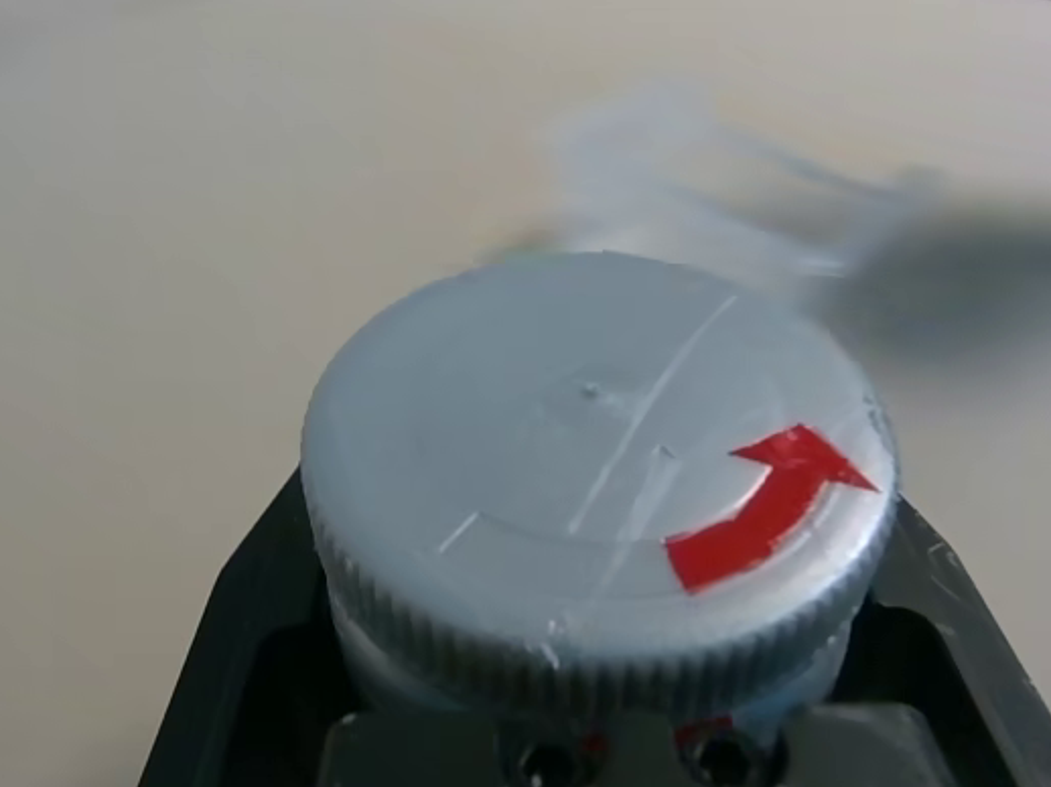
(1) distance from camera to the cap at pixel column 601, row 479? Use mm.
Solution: Looks like 73 millimeters.
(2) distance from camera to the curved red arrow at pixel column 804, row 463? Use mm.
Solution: Looks like 74 millimeters.
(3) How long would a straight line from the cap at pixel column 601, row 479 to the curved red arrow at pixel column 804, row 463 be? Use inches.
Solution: Straight line: 0.7 inches.
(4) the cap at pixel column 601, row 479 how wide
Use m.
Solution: Somewhere near 0.056 meters.
